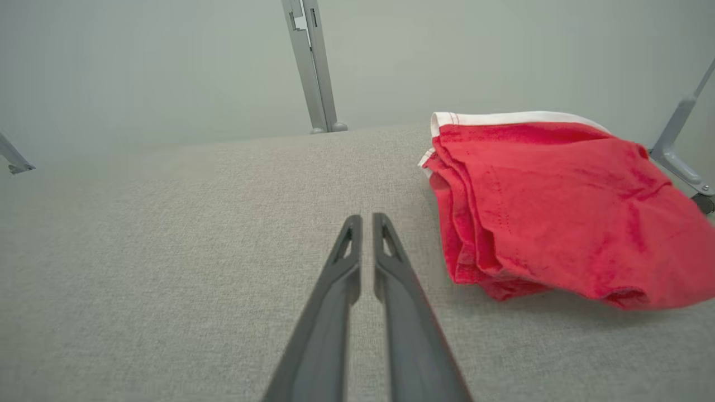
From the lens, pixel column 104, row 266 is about 23.9 centimetres away.
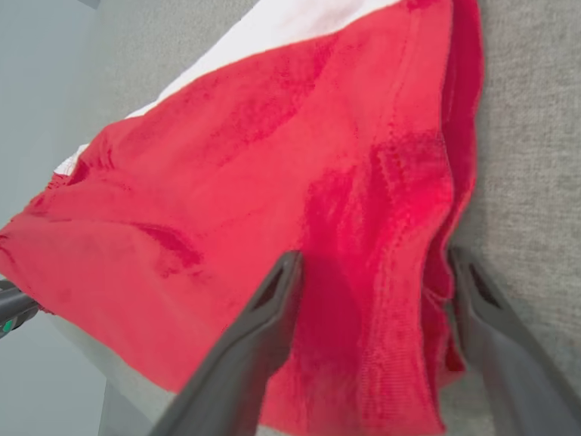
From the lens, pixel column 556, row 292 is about 7.6 centimetres away.
